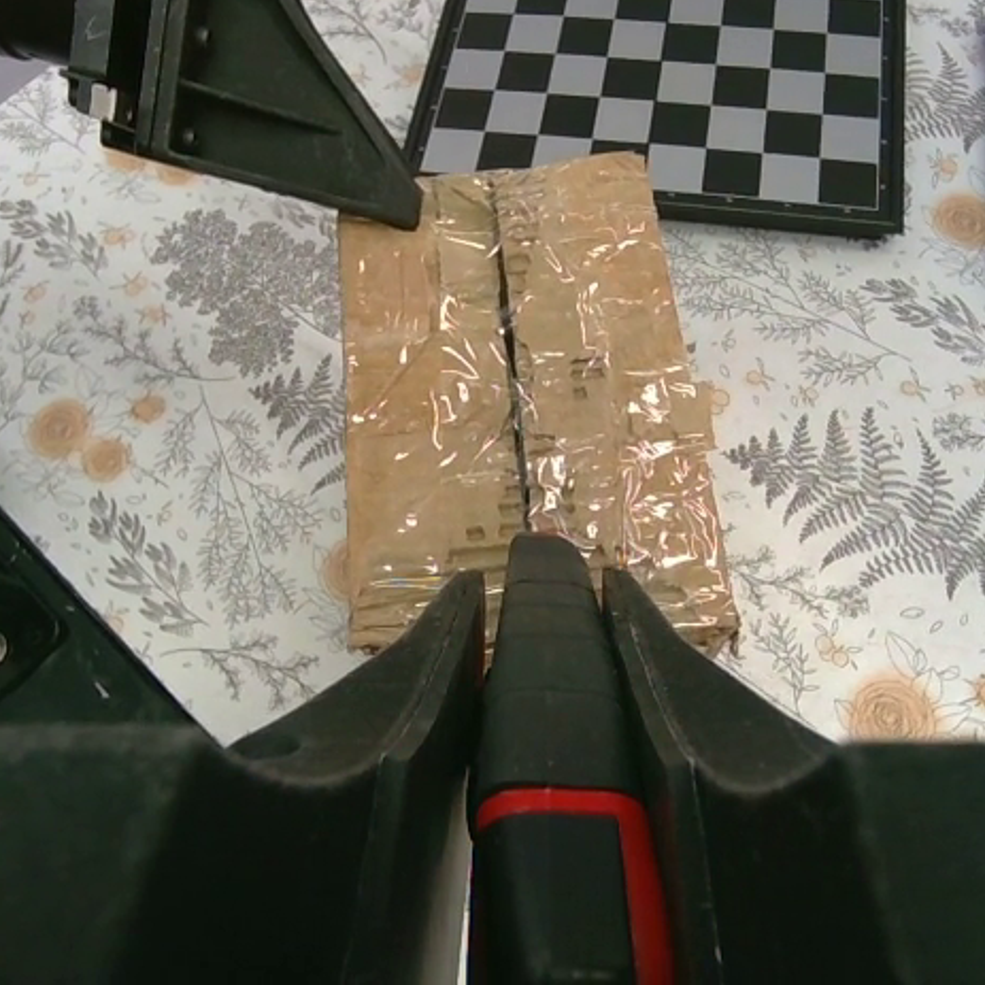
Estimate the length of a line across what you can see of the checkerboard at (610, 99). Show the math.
Real size ≈ 31.3 cm
Edges: (420, 99), (900, 99)
Size in pixels = 900 - 420 = 480 px
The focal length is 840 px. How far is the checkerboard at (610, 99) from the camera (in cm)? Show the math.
Distance from the camera = focal length × real size / size in pixels = 840 × 31.3 / 480 = 54.8 cm
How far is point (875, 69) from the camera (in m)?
0.541
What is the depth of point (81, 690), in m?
0.451
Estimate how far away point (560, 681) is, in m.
0.104
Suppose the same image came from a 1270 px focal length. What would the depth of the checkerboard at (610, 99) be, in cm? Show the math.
Distance from the camera = focal length × real size / size in pixels = 1270 × 31.3 / 480 = 82.8 cm
